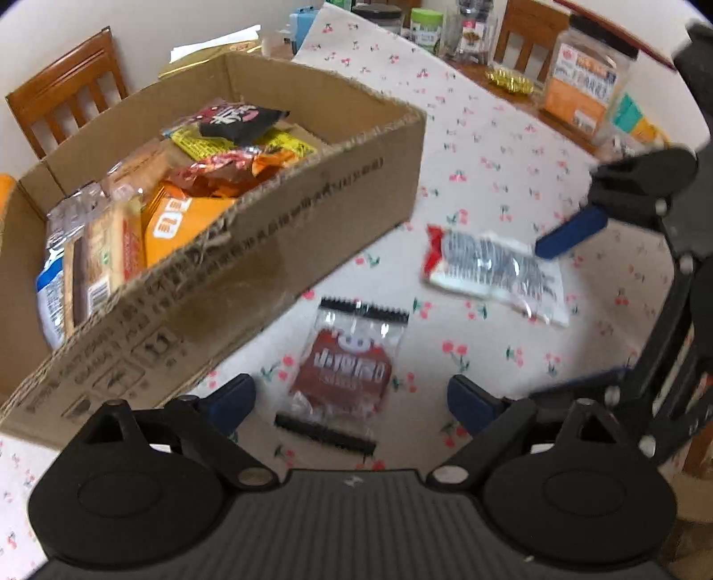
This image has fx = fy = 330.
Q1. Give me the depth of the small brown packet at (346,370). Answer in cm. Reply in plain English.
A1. The distance from the camera to the small brown packet at (346,370) is 15.9 cm.

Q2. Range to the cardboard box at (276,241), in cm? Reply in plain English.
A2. The distance between the lens and the cardboard box at (276,241) is 13.3 cm.

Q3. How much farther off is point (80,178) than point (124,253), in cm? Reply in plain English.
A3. The distance from the camera to point (80,178) minus the distance to point (124,253) comes out to 8.8 cm.

